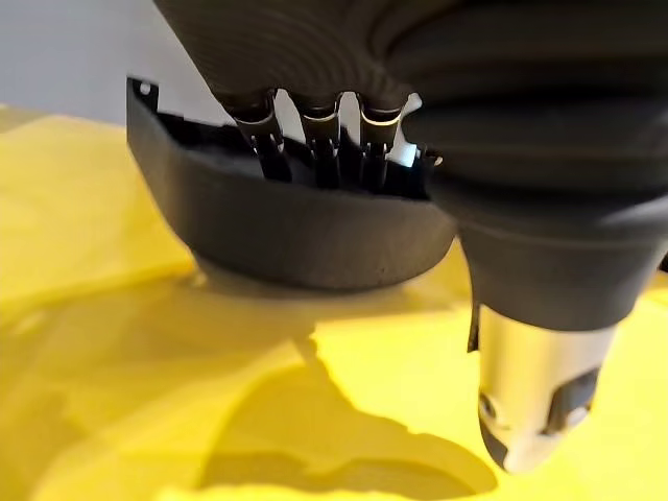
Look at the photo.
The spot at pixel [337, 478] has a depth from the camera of 4 inches.
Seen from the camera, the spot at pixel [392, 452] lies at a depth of 4 inches.
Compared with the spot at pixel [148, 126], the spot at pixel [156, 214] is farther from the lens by 2 inches.
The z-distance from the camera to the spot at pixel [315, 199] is 5 inches.
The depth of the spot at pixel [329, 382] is 6 inches.
